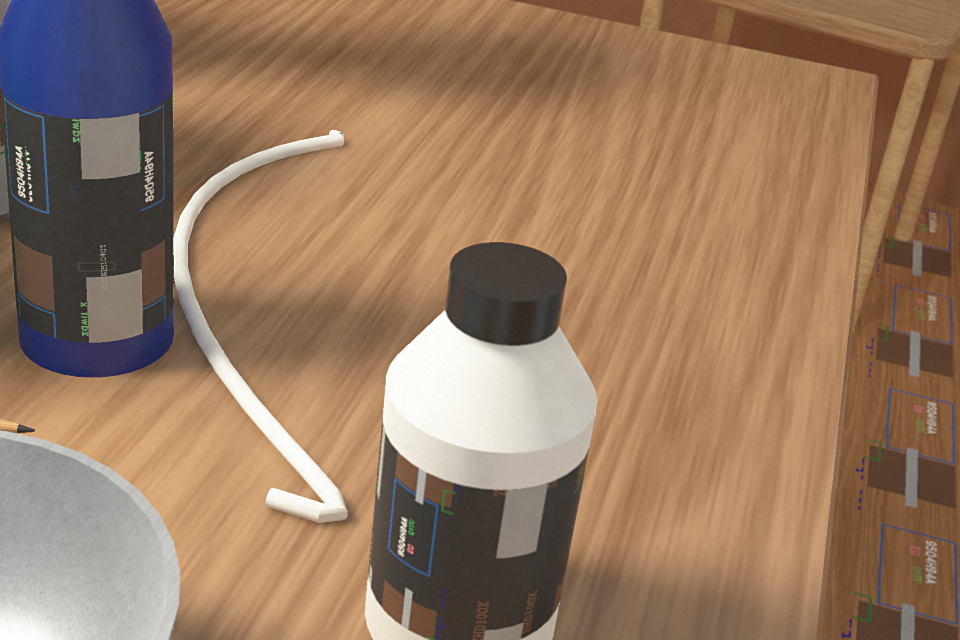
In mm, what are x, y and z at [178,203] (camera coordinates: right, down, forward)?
(-133, -51, 615)

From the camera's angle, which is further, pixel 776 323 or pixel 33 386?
pixel 776 323

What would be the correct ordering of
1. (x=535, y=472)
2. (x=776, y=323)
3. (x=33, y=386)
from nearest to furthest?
(x=535, y=472), (x=33, y=386), (x=776, y=323)

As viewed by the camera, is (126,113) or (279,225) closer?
(126,113)

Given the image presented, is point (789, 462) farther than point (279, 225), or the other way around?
point (279, 225)

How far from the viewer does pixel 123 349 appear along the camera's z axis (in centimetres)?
49.6

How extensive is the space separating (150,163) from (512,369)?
17.8 centimetres

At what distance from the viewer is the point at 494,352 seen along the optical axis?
1.151 ft

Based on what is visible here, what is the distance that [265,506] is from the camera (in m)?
0.449

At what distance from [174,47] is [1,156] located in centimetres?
21.9

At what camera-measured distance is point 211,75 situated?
739 millimetres

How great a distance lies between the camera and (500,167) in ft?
2.241

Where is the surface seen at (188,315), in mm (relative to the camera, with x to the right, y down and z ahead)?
(-111, -2, 531)

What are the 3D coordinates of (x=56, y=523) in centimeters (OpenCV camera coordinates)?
(-11.6, 5.6, 38.2)

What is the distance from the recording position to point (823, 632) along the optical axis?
1.509 metres

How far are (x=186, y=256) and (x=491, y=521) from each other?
25.1 centimetres

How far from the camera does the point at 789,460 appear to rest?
19.79 inches

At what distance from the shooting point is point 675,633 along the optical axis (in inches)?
16.56

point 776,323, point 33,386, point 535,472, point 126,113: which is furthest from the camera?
point 776,323

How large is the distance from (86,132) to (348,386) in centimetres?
13.1

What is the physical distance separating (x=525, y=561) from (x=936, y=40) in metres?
1.604

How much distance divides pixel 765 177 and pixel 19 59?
0.395 meters

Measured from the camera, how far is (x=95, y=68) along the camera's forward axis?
1.437ft
